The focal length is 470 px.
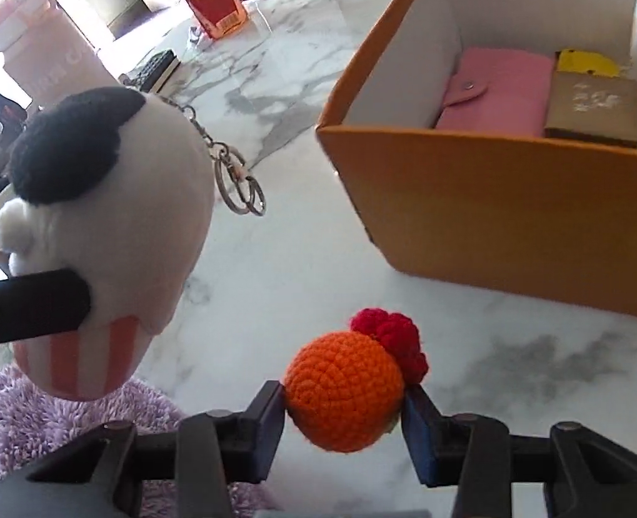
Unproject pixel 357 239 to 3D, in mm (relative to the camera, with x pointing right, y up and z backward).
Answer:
(25, 12, -300)

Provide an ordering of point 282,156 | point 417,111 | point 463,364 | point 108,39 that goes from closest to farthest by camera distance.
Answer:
point 463,364
point 417,111
point 282,156
point 108,39

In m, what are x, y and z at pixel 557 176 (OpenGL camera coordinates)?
(0.085, 0.031, -0.151)

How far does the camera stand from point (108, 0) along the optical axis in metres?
2.182

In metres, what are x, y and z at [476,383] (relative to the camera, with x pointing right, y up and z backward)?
(0.079, -0.062, -0.221)

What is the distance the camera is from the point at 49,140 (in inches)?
3.95

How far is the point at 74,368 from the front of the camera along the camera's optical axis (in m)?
0.129

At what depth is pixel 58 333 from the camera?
0.117 metres

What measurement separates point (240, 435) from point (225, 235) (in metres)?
0.267

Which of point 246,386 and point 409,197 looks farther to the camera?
point 246,386

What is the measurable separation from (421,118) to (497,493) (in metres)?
0.248

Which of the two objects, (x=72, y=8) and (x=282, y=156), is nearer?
(x=282, y=156)

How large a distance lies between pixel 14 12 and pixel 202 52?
0.301 metres

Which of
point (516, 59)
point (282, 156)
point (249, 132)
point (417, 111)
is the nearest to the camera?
point (417, 111)

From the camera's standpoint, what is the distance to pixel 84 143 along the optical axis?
10.4 centimetres

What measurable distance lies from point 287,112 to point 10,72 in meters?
0.276

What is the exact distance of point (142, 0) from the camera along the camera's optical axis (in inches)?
89.54

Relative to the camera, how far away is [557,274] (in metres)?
0.204

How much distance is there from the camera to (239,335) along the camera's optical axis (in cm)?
29.7

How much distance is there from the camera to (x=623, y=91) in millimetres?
223

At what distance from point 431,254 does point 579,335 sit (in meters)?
0.089

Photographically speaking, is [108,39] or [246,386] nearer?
[246,386]

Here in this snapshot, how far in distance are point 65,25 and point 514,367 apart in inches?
17.72
